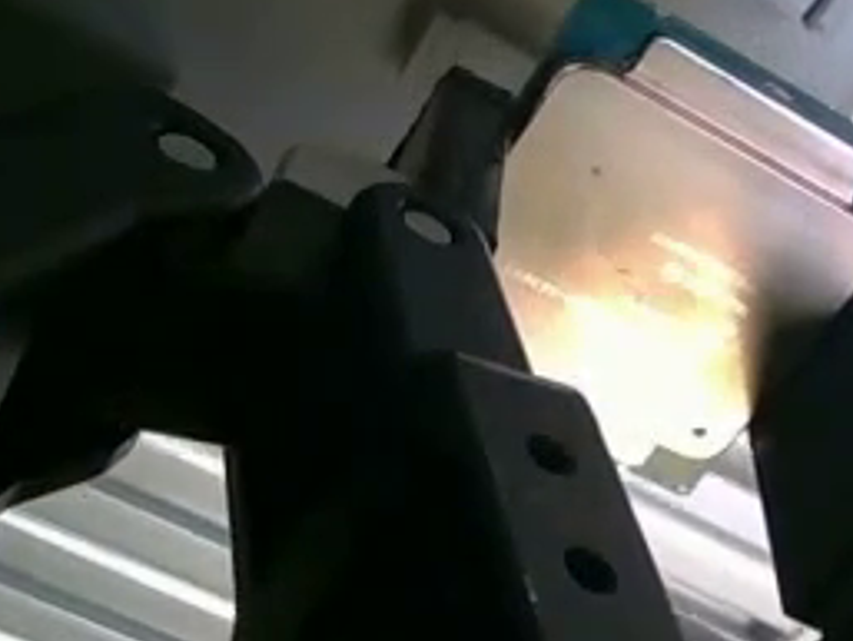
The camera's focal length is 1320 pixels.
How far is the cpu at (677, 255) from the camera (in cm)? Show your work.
Actual span ≈ 3.7 cm
Endpoints: (504, 147), (782, 321)
Apparent span = sqrt((782 - 504)^2 + (321 - 147)^2) = 328 px
Distance from the camera = focal length * actual span / apparent span = 1320 * 3.7 / 328 = 14.9 cm
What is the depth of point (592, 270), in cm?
14.2
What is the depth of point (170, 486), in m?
0.293
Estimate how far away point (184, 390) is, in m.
0.107
